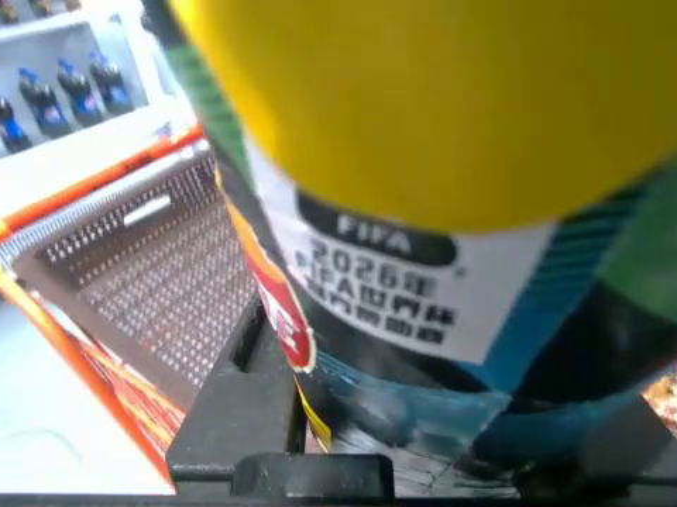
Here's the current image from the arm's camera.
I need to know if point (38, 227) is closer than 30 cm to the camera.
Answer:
No.
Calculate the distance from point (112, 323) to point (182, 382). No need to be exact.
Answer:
Approx. 14 cm.
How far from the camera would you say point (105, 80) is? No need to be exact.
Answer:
Approx. 157 cm.
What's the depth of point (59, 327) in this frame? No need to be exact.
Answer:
Approx. 56 cm.
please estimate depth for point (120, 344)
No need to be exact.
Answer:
Approx. 52 cm.
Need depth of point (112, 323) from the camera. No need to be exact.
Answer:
Approx. 57 cm.
